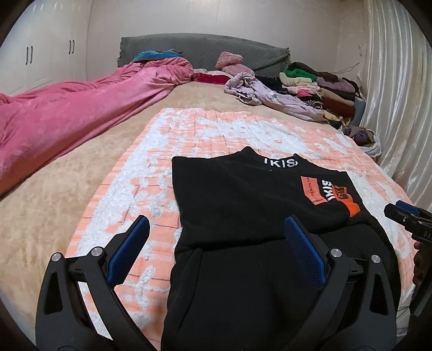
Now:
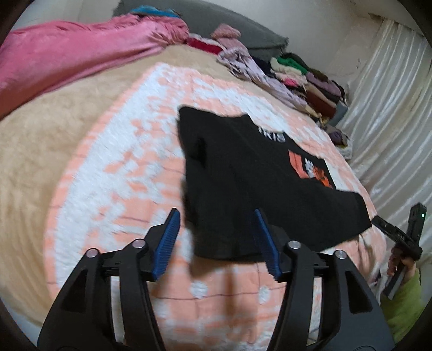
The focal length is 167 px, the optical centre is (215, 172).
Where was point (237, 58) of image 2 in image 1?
[243, 84]
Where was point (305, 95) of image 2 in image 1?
[321, 101]
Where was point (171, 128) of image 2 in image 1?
[167, 182]
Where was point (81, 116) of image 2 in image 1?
[88, 179]
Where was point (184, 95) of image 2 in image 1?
[185, 141]
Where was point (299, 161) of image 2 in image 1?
[314, 184]
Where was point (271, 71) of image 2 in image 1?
[283, 86]
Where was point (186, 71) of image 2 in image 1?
[190, 112]
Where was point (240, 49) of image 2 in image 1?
[245, 74]
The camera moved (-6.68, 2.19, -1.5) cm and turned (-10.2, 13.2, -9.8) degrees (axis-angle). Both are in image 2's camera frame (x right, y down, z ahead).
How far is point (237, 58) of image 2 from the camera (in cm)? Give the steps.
Same point in image 1: (243, 84)
Lens distortion: too large to triangulate
Estimated depth: about 96.2 cm
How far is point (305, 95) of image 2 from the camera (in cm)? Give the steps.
Same point in image 1: (321, 101)
Lens distortion: too large to triangulate
Estimated depth: about 154.5 cm
